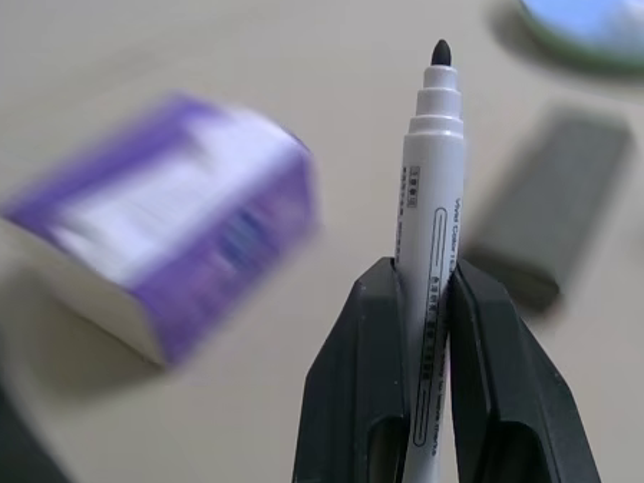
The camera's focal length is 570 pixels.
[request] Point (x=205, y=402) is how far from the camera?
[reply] 0.263 metres.
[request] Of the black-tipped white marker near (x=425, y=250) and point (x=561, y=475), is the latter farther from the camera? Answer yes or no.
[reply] No.
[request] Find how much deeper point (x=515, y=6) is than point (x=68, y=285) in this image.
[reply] 0.239 metres.
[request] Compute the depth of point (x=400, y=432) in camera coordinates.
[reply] 0.081 metres.
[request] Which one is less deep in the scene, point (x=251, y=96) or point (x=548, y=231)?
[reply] Point (x=548, y=231).
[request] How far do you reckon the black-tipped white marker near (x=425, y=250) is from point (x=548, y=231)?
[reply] 0.187 metres.
